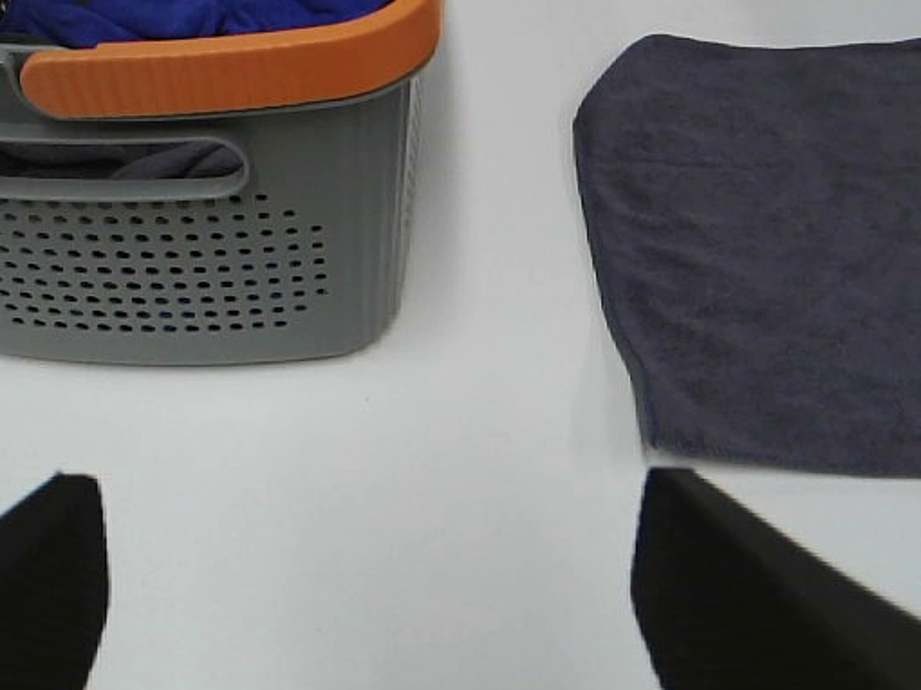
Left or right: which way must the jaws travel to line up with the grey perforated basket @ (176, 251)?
To line up with the grey perforated basket @ (176, 251), the gripper must shift left.
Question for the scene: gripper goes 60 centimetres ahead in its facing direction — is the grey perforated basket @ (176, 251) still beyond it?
Nope
